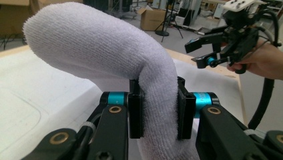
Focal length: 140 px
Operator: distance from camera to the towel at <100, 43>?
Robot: 8.2 cm.
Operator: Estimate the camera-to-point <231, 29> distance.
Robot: 29.1 cm.
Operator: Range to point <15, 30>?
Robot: 175.7 cm.
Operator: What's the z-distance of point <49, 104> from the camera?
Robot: 22.8 cm.
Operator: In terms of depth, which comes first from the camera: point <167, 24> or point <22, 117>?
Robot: Point <22, 117>.
